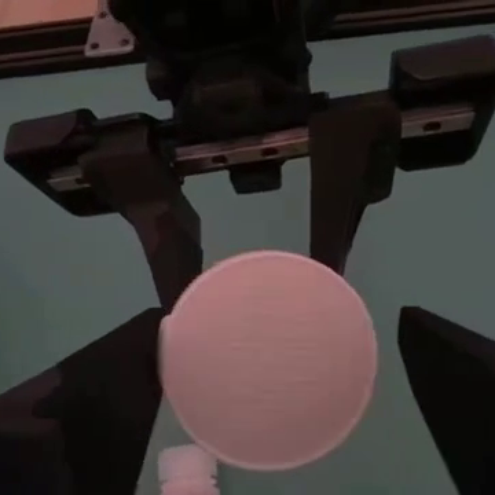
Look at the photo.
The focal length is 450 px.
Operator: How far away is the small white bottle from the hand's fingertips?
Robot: 15.7 cm.
